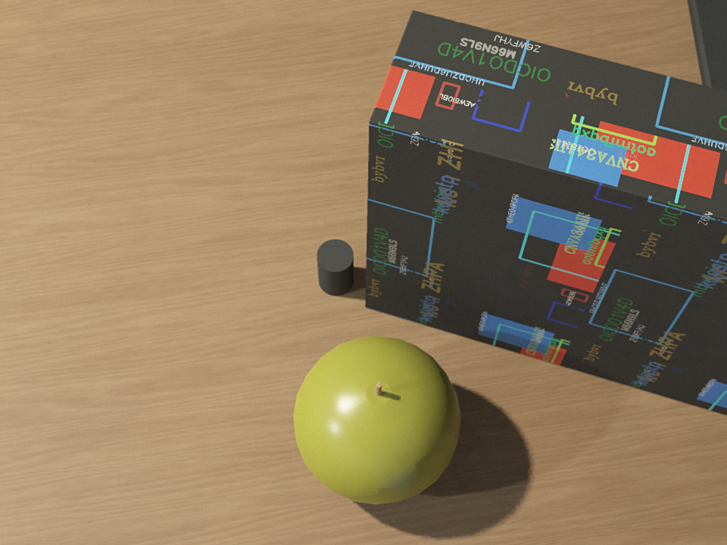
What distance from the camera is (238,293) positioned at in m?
0.57

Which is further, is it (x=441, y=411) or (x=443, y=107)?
(x=441, y=411)

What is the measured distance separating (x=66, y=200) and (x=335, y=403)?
0.22m

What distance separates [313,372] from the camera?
0.49 meters

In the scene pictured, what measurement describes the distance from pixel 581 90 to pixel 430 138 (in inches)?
2.51

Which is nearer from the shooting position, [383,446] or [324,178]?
[383,446]

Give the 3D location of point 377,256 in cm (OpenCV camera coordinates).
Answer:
(0.7, -0.7, 51.2)

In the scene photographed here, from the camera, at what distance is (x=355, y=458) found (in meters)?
0.47

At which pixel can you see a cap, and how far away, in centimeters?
[335, 267], 54.6 centimeters

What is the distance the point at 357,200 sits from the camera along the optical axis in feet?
1.96

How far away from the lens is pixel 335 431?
1.542ft

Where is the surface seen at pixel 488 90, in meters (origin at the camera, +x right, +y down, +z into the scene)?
(0.049, -0.071, 0.421)

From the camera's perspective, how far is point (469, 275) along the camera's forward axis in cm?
49.8

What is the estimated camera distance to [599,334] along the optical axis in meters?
0.51

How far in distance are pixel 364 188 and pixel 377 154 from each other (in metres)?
0.17

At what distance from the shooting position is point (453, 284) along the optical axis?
1.680 ft

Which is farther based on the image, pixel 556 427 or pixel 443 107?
pixel 556 427

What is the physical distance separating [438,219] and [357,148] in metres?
0.16
